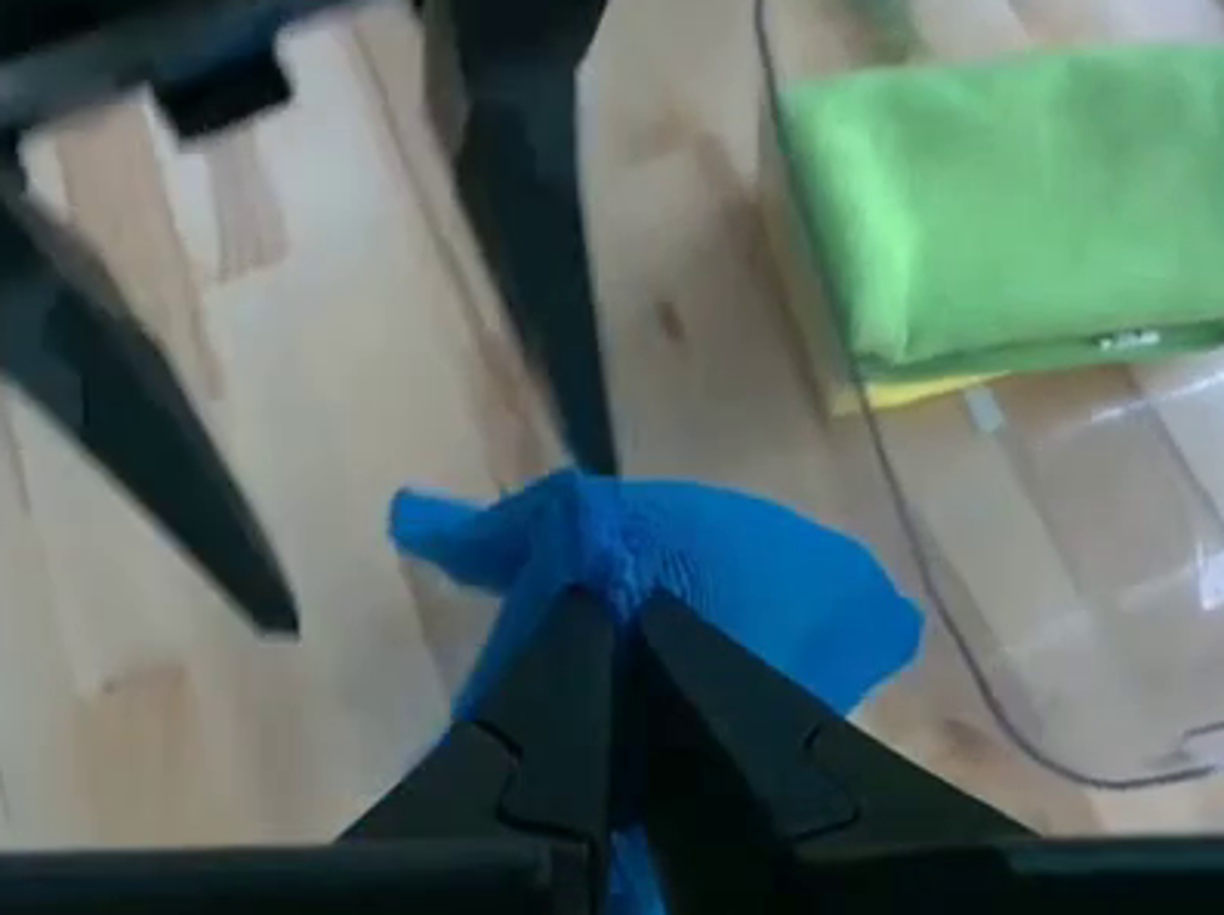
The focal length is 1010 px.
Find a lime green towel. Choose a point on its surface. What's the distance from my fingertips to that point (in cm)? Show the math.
Where the fingertips would meet: at (639, 629), depth ≈ 10.9 cm
Lime green towel: at (1046, 226), depth ≈ 32.2 cm
Forward = object depth - fingertip depth = 32.2 - 10.9 = 21.3 cm
Right of the fingertips ≈ 15.2 cm
Down from the fingertips ≈ -9.3 cm
Distance = √(forward² + right² + down²) = √(21.3² + 15.2² + (-9.3)²) = 27.8 cm
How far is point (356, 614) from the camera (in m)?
0.37
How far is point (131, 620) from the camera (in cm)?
37.7
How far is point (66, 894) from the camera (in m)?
0.03
